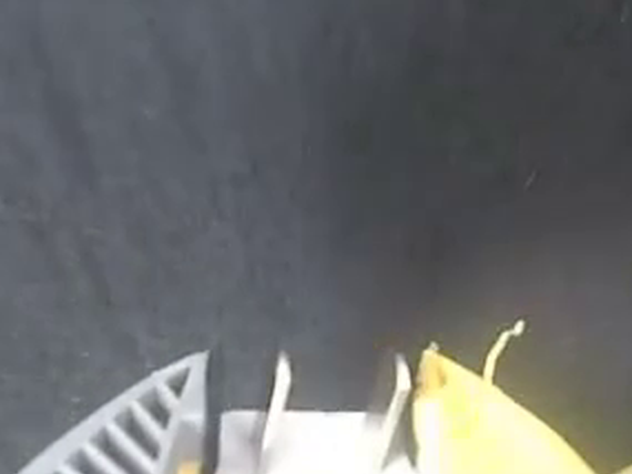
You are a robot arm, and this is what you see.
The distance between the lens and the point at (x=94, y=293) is 0.153 m.
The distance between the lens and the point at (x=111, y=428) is 0.110 m.
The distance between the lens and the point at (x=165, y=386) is 0.118 m.
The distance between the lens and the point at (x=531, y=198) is 0.143 m.
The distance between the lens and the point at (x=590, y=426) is 0.152 m.
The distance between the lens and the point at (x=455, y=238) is 0.146 m.
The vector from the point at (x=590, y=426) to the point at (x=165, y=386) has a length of 0.069 m.
